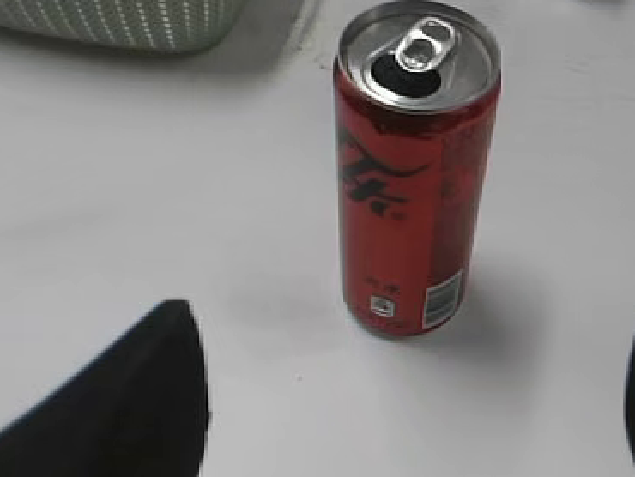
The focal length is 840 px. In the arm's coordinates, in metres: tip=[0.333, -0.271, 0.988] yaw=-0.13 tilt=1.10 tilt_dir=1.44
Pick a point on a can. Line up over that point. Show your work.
Can: pixel (417, 64)
Spot straight below the gripper: below the picture
Offset right in the picture ~ 0.001 m
Offset up in the picture ~ 0.138 m
Picture right, in the arm's axes = (cos(yaw), sin(yaw)) = (cos(-0.13), sin(-0.13)) = (0.992, -0.130)
Picture up, in the arm's axes = (-sin(yaw), cos(yaw)) = (0.130, 0.992)
Move = offset right * picture right + offset up * picture up = 0.001 * (0.992, -0.130) + 0.138 * (0.130, 0.992) = (0.019, 0.137) m
Target = tip + move = (0.333, -0.271) + (0.019, 0.137) = (0.352, -0.134) m
Distance to move = sqrt(0.019**2 + 0.137**2) = 0.138 m
Lined up to begin with (within 0.02 m)? 0.138 >= 0.02, so no
